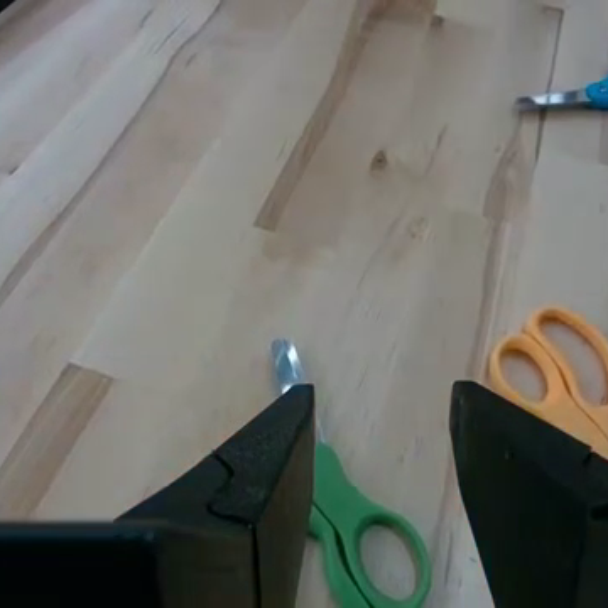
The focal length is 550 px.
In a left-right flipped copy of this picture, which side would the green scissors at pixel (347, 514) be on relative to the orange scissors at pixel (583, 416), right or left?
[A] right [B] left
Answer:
[A] right
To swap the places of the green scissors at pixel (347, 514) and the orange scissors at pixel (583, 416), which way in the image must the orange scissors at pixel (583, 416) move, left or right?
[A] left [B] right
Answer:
[A] left
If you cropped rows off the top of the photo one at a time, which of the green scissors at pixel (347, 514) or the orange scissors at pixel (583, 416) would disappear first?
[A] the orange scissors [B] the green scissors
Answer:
[A] the orange scissors
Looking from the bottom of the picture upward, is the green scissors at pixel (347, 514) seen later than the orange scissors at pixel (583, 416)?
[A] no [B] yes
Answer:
[A] no
